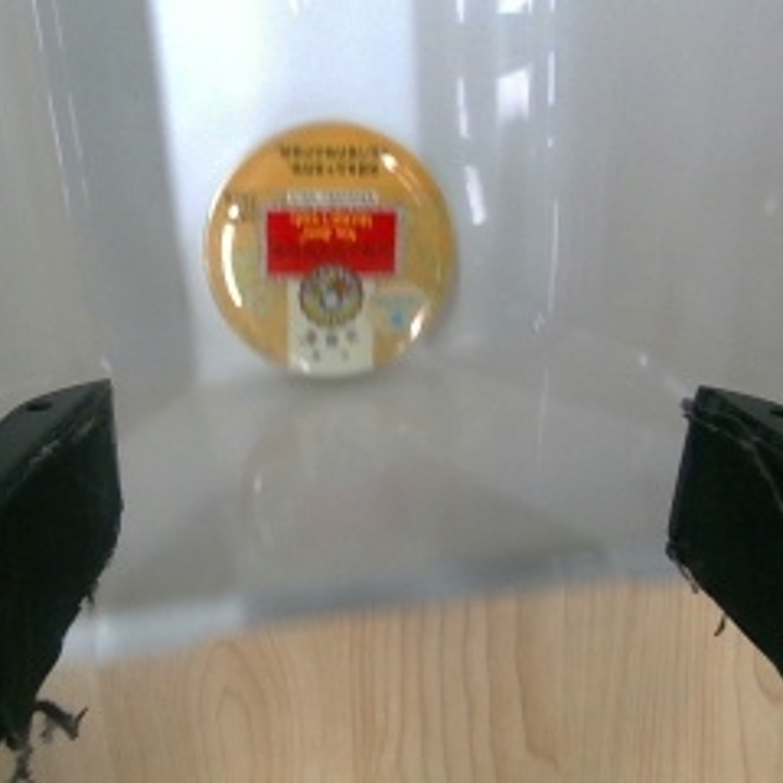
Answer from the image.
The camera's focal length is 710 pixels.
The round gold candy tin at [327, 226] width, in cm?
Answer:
7.2 centimetres
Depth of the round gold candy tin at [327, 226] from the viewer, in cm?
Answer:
20.5 centimetres
